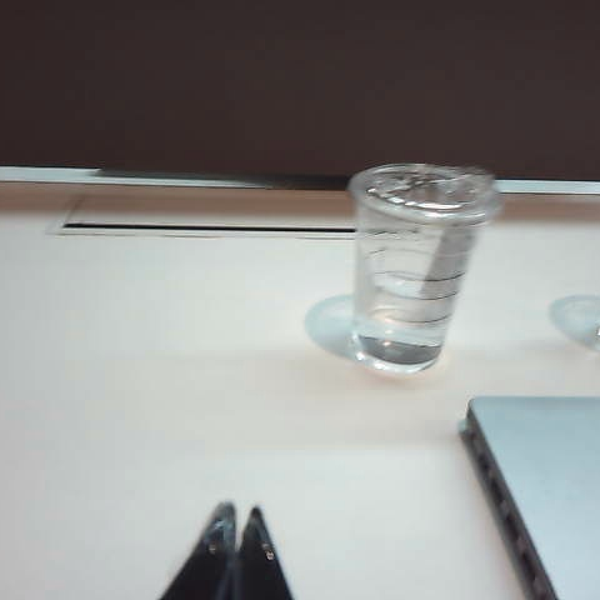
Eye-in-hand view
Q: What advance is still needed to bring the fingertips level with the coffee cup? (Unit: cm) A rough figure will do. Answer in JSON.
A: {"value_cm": 26}
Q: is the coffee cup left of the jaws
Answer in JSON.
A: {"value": false}
